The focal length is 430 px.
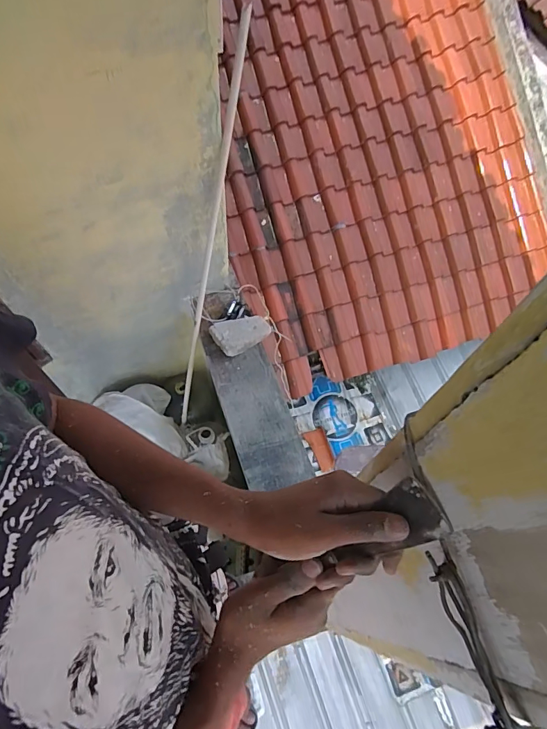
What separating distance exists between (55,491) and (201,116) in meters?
1.172

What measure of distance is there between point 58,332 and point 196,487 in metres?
1.541

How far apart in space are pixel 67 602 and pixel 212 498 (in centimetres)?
14.4

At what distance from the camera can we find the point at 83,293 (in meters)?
1.526

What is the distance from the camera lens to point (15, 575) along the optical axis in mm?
194

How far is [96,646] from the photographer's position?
23.5cm

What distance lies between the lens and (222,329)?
161.7cm

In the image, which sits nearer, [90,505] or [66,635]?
[66,635]

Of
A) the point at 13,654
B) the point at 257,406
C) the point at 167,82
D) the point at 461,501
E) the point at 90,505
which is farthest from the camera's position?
the point at 257,406

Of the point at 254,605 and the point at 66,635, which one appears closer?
the point at 66,635

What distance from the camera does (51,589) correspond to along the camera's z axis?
21.0 cm

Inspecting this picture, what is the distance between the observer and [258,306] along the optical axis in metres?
2.764

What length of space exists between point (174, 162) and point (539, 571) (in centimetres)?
126.9

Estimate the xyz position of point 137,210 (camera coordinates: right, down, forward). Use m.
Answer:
(-0.417, -0.448, 1.277)

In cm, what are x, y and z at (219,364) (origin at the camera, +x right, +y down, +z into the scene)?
(-22.6, 1.2, 163.5)

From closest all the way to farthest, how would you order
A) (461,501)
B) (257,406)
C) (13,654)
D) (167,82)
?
(13,654), (461,501), (167,82), (257,406)

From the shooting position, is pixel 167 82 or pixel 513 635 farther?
pixel 167 82

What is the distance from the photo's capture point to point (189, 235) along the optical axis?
4.721ft

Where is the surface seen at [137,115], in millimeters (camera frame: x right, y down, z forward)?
(-347, -607, 1074)

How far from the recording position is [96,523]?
25.1 centimetres

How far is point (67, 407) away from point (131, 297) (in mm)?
1321

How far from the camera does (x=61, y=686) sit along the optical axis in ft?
0.675

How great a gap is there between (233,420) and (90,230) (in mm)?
779
